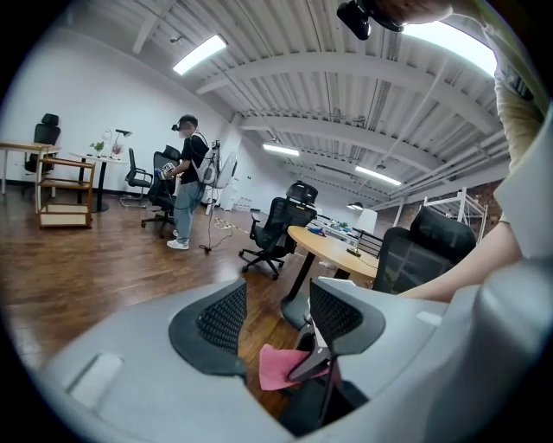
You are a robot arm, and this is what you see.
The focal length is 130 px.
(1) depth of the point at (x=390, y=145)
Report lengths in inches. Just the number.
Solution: 73.5
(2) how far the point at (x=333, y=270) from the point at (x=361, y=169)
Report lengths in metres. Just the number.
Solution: 2.465
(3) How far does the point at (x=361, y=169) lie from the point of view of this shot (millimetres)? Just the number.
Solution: 2760
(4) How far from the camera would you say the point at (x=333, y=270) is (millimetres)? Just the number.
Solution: 2393
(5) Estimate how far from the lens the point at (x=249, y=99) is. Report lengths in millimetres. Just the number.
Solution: 2328
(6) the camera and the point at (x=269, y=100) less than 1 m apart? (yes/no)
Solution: no
